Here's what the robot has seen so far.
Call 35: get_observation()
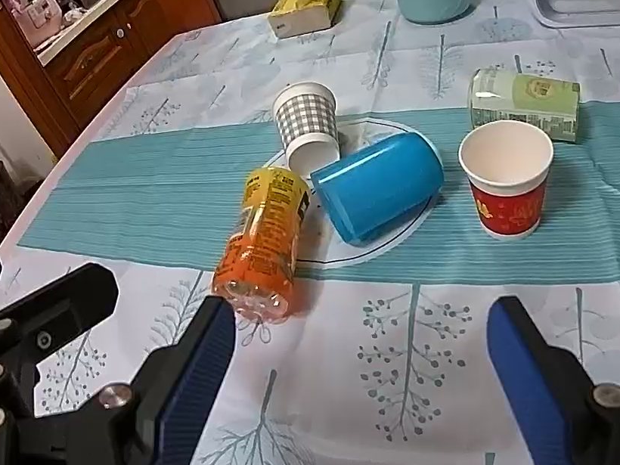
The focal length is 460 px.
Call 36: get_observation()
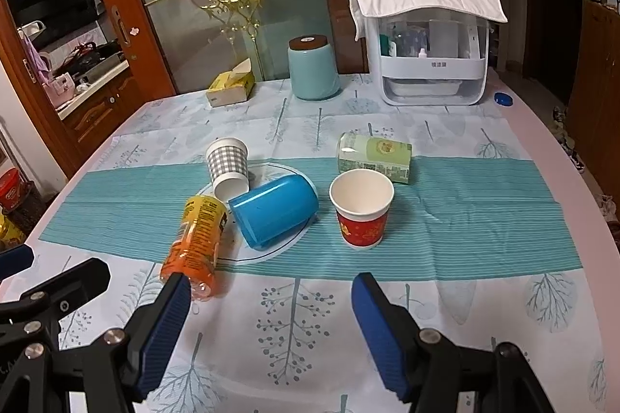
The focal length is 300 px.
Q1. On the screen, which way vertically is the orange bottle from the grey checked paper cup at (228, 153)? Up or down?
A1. down

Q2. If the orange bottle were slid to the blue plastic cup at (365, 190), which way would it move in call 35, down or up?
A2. up

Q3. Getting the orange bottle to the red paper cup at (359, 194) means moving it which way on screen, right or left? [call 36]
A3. right

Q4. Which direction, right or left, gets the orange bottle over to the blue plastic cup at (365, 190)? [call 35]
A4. right

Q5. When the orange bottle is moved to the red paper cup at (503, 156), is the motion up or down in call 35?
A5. up

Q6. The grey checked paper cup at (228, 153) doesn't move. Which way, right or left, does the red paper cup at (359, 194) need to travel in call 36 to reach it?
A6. left

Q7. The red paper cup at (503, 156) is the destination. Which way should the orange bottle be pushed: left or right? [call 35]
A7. right

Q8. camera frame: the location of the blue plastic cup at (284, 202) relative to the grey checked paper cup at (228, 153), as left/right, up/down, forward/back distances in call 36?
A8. right by 3.2 inches, then down by 3.0 inches, then back by 3.3 inches

